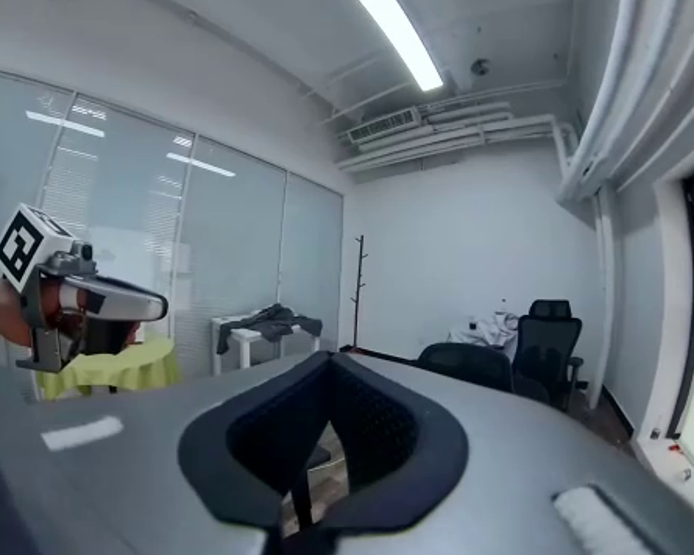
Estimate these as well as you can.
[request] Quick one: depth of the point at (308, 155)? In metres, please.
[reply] 2.58 m
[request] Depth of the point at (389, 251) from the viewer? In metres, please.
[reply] 3.03 m
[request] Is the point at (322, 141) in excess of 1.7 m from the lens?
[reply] yes
